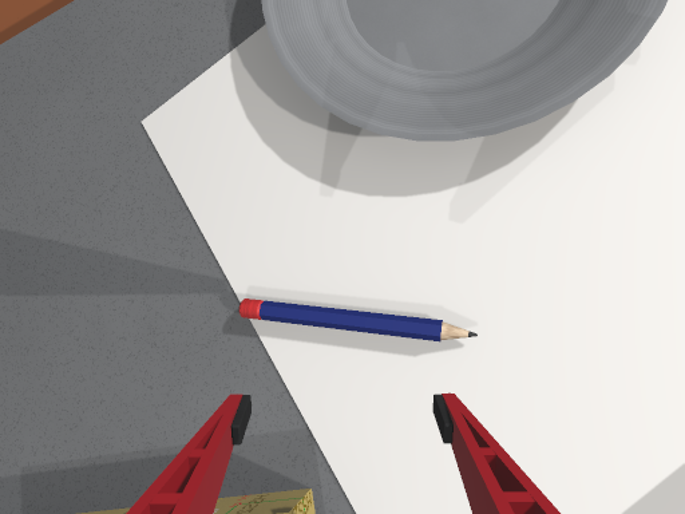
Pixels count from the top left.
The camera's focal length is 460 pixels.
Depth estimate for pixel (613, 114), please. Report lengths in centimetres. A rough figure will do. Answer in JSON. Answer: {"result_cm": 20}
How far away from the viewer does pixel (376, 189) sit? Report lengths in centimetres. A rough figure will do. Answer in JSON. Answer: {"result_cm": 22}
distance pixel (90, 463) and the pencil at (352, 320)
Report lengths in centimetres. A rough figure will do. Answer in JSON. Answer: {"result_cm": 16}
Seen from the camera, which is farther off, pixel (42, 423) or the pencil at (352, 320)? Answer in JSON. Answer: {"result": "pixel (42, 423)"}
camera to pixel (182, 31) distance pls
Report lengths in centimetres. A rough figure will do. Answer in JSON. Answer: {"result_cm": 27}
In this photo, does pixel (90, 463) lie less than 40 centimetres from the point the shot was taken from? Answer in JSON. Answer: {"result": true}
